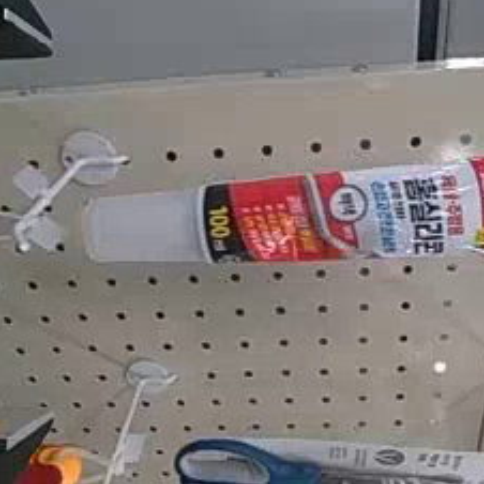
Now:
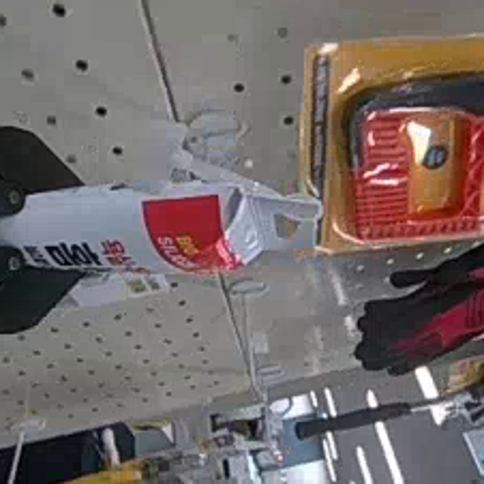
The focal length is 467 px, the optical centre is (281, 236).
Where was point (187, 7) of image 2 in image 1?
out of view
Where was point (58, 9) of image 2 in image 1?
[451, 266]
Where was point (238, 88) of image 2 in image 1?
out of view
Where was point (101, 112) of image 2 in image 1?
[443, 337]
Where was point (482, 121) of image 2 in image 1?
out of view
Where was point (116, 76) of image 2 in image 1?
[469, 313]
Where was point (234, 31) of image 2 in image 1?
out of view
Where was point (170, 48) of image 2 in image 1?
out of view
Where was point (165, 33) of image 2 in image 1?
out of view
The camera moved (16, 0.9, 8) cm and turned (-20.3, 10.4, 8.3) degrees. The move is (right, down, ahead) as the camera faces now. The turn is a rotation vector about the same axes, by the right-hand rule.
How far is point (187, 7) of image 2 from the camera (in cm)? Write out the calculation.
Match in image 1: out of view, so can't triangulate
Estimated depth ≈ 23.9 cm
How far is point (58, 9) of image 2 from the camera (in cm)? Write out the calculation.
Match in image 1: (451, 266)
Lens distortion: small
Corrected for the turn = (451, 266) rotated by (20.3, -10.4, -8.3) degrees = (356, 80)
Parallax in x = 356 - 58 = 298 px
Pixels from centre = 356 - 281 = 75 px
Depth = (focal length × move right - pixels from centre × move ahead) / parallax = (467 × 16 - 75 × 8) / 298 = (7472 - 600) / 298 = 6872 / 298 = 23.1 cm
